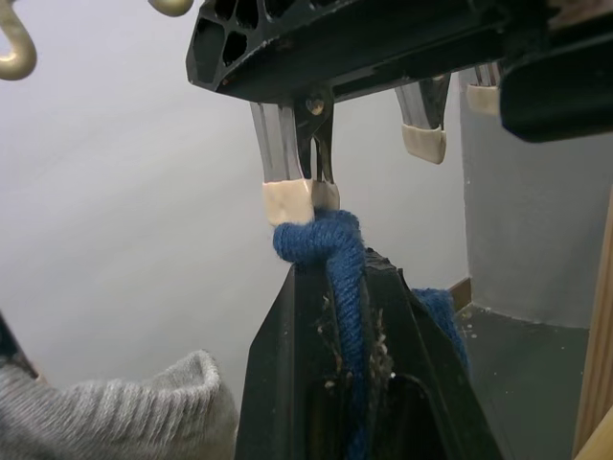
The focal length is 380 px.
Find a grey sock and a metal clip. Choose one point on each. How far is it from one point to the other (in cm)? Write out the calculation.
Grey sock: pixel (179, 416), depth ≈ 9.2 cm
Metal clip: pixel (297, 189), depth ≈ 8.7 cm
Gap in the image plane ≈ 6.2 cm
Depth gap = 9.2 − 8.7 = 0.5 cm
Total distance = √(gap in the image plane² + depth gap²) = √(6.2² + 0.5²) = 6.2 cm
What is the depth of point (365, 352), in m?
0.067
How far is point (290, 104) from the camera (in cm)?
8.6
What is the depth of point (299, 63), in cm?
7.1
